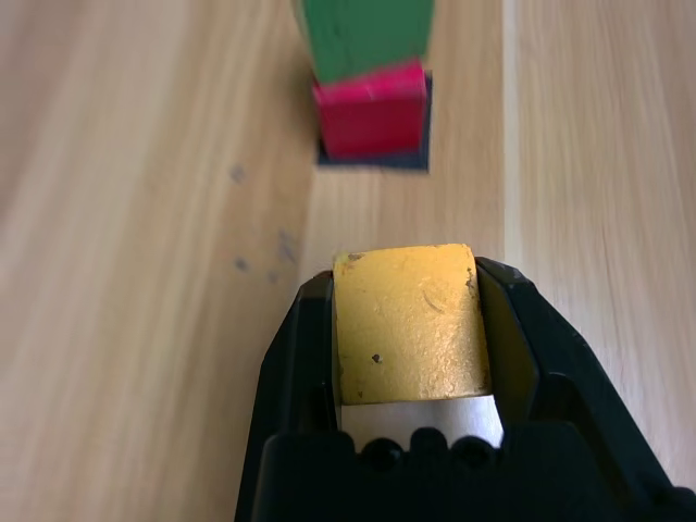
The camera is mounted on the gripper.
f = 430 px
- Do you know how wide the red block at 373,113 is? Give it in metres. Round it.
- 0.04 metres
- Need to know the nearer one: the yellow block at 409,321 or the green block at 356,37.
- the yellow block
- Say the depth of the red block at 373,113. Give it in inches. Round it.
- 7 inches
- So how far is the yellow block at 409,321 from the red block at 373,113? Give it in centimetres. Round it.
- 9 centimetres
